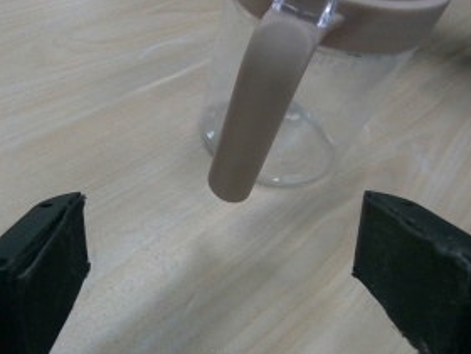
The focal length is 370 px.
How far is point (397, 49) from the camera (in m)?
0.122
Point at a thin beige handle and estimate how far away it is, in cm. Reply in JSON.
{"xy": [286, 37], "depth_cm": 10.1}
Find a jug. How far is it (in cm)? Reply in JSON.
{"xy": [278, 110], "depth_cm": 11.2}
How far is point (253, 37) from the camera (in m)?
0.104
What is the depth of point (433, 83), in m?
0.267
